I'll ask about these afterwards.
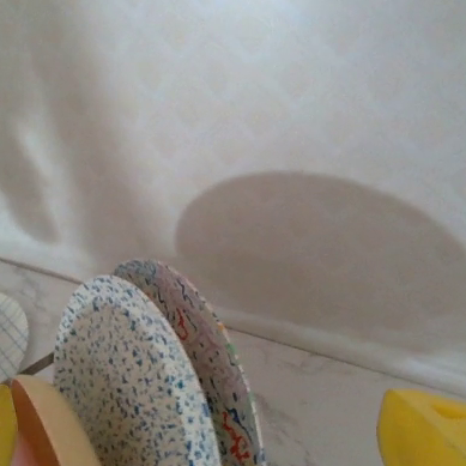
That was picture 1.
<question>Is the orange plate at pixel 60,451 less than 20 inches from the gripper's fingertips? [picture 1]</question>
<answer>Yep</answer>
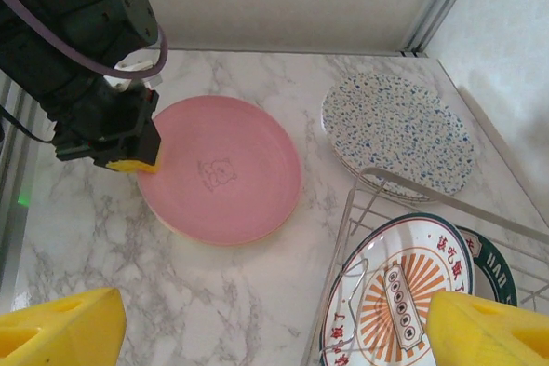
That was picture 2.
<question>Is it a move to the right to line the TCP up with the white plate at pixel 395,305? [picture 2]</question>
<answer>Yep</answer>
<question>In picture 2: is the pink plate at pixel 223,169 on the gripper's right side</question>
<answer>Nope</answer>
